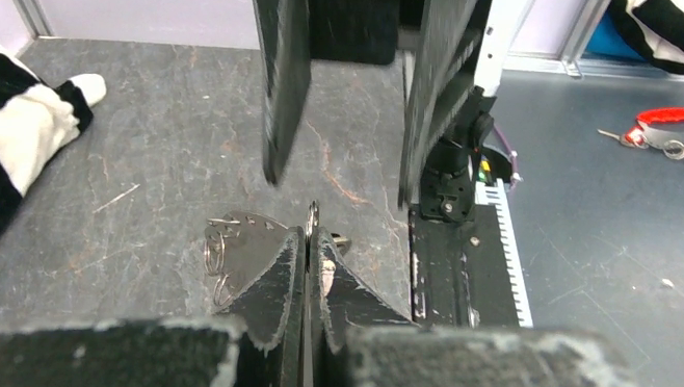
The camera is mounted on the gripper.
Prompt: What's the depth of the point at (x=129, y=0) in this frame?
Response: About 80.7 centimeters.

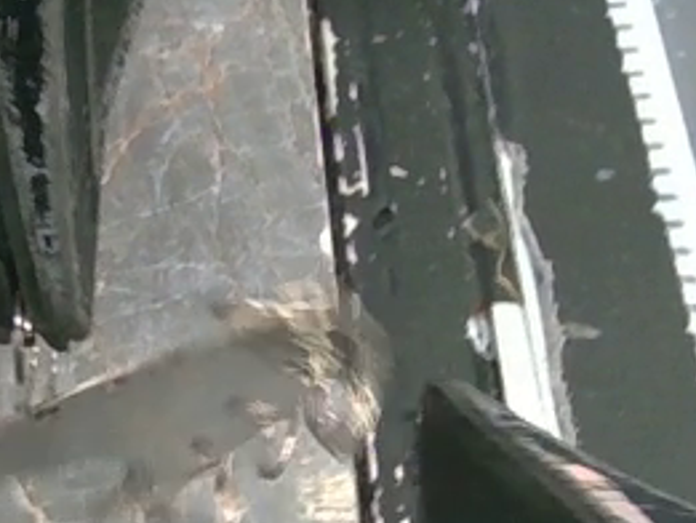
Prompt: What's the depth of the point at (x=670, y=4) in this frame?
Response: About 48.5 centimeters.

